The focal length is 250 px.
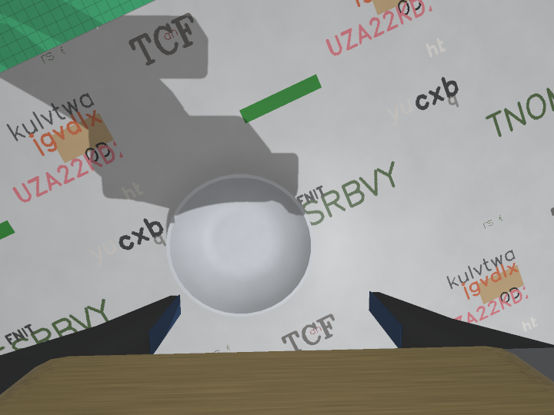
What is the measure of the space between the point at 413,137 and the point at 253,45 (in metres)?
0.178

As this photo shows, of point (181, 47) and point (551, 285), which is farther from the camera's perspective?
point (551, 285)

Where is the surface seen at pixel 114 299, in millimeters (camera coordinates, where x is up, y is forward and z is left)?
(-92, 247, 164)

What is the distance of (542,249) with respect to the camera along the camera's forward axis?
27.0cm

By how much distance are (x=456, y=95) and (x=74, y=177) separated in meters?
0.377

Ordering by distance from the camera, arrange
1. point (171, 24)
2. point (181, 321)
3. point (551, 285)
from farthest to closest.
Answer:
1. point (551, 285)
2. point (181, 321)
3. point (171, 24)

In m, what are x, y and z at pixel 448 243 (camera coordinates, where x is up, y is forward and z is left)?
(-0.038, 0.262, -0.183)

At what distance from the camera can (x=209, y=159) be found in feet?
0.772

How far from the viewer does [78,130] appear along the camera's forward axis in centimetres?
22.5

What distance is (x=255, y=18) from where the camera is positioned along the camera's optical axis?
0.222m

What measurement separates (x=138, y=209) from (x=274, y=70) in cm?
18.5

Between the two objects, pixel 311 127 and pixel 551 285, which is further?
pixel 551 285

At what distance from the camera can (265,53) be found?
0.227m

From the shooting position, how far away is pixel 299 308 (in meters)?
0.261

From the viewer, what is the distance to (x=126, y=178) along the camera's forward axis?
0.764 ft

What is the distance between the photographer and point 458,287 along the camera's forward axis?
26.9cm

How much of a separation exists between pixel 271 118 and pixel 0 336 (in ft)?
1.127

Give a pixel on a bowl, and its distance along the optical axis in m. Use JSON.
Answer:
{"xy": [240, 245], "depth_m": 0.244}
